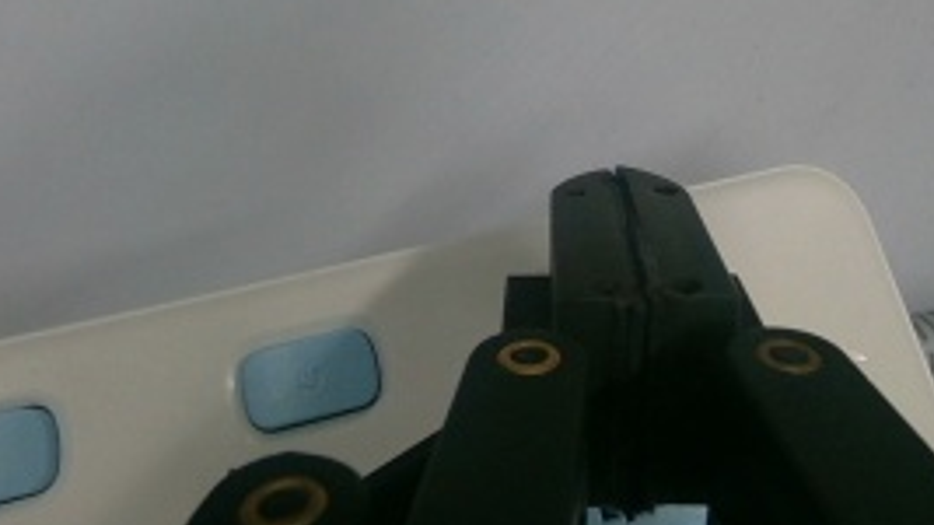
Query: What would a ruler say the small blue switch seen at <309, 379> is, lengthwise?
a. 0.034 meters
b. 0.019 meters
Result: b
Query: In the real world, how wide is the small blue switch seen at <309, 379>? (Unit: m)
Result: 0.011 meters
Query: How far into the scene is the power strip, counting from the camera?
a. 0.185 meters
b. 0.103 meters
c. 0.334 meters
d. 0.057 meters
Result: b
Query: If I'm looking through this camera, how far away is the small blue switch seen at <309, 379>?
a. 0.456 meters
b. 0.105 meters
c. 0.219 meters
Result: b
